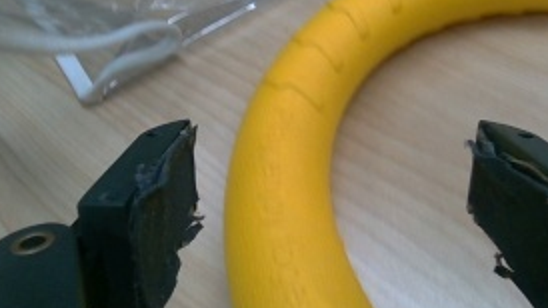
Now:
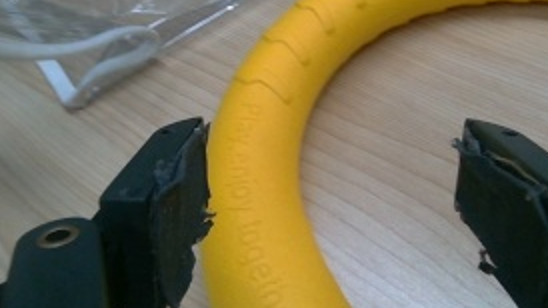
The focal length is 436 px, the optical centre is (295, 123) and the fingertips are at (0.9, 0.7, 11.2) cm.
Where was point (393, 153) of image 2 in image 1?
[426, 166]
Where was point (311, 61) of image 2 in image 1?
[343, 66]
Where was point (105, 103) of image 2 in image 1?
[122, 99]
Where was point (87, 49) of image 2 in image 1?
[106, 43]
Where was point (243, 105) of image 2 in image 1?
[273, 110]
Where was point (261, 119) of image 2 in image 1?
[292, 125]
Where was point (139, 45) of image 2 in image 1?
[159, 40]
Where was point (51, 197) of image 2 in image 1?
[65, 195]
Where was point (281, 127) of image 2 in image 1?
[312, 134]
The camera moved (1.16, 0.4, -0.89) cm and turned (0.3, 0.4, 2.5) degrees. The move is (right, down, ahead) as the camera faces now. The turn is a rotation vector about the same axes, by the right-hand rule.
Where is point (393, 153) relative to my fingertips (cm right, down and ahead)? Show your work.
Match in image 1: (426, 166)
Lens distortion: small
Corrected for the turn = (426, 166) rotated by (-0.3, -0.4, -2.5) degrees = (425, 163)
Disparity in x = 425 - 393 = 32 px
Pixels from centre = 425 - 295 = 130 px
Depth = (focal length * move right - pixels from centre * move ahead) / disparity = (436 * 1.16 - 130 * (-0.89)) / 32 = (505.76 - (-115.7)) / 32 = 621.46 / 32 = 19.4 cm
Right of the camera = (x - centre x) * depth / focal length = (393 - 295) * 19.4 / 436 = 4.4 cm
Down from the camera = (y - centre y) * depth / focal length = (153 - 123) * 19.4 / 436 = 1.3 cm
Offset = (right, down, depth) - fingertips = (4.4, 1.3, 19.4) - (0.9, 0.7, 11.2) = (3.5, 0.6, 8.2) cm
Would the fingertips close on that exact spot? no
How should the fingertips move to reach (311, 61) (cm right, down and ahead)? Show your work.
Match in image 1: (343, 66)
Lens distortion: small
Corrected for the turn = (343, 66) rotated by (-0.3, -0.4, -2.5) degrees = (337, 66)
Disparity in x = 337 - 311 = 26 px
Pixels from centre = 337 - 295 = 42 px
Depth = (focal length * move right - pixels from centre * move ahead) / disparity = (436 * 1.16 - 42 * (-0.89)) / 26 = (505.76 - (-37.38)) / 26 = 543.14 / 26 = 20.9 cm
Right of the camera = (x - centre x) * depth / focal length = (311 - 295) * 20.9 / 436 = 0.8 cm
Down from the camera = (y - centre y) * depth / focal length = (61 - 123) * 20.9 / 436 = -3.0 cm
Offset = (right, down, depth) - fingertips = (0.8, -3.0, 20.9) - (0.9, 0.7, 11.2) = (-0.1, -3.7, 9.7) cm
Would the fingertips close on that exact spot? no
